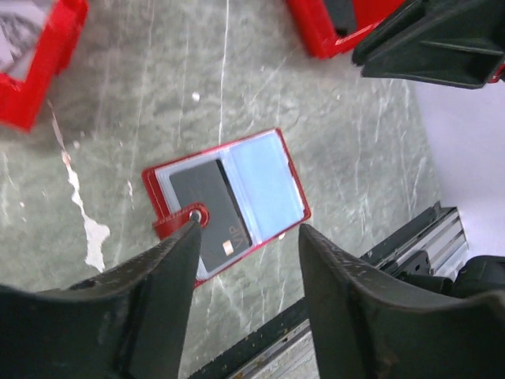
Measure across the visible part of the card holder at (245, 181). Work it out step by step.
Actual span ≈ 10.0 cm
Opposite edges: (207, 150), (245, 255)
Span in pixels = √((245 − 207)² + (255 − 150)²) = 112 px
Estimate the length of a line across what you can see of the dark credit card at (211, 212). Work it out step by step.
Actual span ≈ 8.4 cm
Opposite edges: (194, 167), (230, 259)
Span in pixels = √((230 − 194)² + (259 − 167)²) = 99 px
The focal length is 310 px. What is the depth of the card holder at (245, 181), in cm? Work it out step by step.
Distance from the camera = focal length × actual span ÷ span in pixels = 310 × 10.0 ÷ 112 = 27.7 cm
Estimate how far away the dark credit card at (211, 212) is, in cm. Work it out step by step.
Distance from the camera = focal length × actual span ÷ span in pixels = 310 × 8.4 ÷ 99 = 26.3 cm
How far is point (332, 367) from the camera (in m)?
0.11
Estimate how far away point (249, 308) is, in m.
0.29
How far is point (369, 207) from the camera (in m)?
0.43
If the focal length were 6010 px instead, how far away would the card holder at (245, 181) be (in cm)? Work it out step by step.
Distance from the camera = focal length × actual span ÷ span in pixels = 6010 × 10.0 ÷ 112 = 536.6 cm
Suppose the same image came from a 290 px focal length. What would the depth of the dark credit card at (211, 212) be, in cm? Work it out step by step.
Distance from the camera = focal length × actual span ÷ span in pixels = 290 × 8.4 ÷ 99 = 24.6 cm
